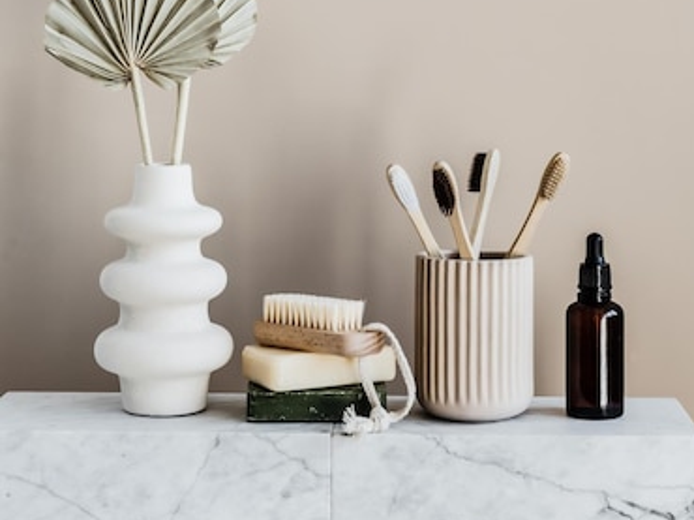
Lengthwise, the amber glass bottle seen at (595, 342) comes in at around 0.1 m.
Measured in 3D, the distance from the toothbrush with black bristles seen at (484, 194) to the ribbed ceramic cup seen at (475, 336) is 0.1 m.
The estimated depth of the white ceramic vase seen at (164, 297) from the camera is 1.3 m.
In the real scene, the white ceramic vase seen at (164, 297) and the amber glass bottle seen at (595, 342) are separated by 0.3 m, point to point.
